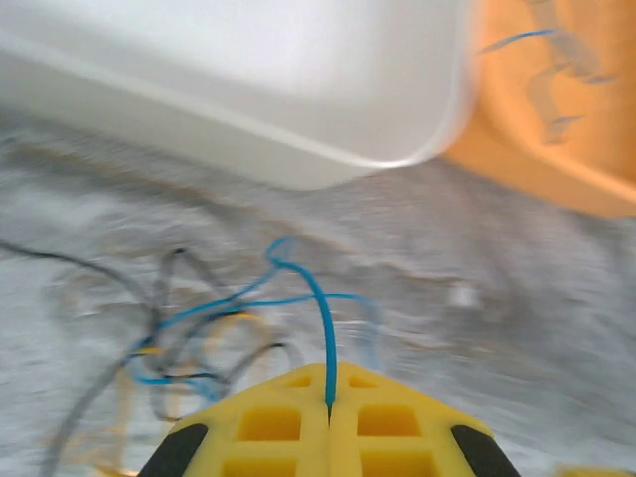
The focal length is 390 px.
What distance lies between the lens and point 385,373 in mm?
221

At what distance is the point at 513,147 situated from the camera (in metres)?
0.194

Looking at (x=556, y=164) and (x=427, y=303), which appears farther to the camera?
(x=427, y=303)

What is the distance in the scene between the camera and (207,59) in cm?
19.3

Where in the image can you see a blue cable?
[316,298]

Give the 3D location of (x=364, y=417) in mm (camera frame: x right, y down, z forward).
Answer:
(7, 32, 70)

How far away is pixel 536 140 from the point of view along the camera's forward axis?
0.190 m

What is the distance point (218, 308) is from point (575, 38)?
372 millimetres

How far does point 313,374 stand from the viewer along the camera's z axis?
3.29 inches

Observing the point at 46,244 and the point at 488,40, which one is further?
the point at 488,40

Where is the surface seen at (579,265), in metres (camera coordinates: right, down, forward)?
(0.208, 0.022, 0.312)

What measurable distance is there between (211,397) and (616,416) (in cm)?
32.5

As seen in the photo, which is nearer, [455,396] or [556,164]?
[556,164]

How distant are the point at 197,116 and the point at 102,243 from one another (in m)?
0.084

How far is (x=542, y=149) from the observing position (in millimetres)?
191

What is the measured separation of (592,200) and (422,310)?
0.437 ft

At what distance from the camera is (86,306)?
162 millimetres

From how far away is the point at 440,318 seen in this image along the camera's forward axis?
0.799 ft
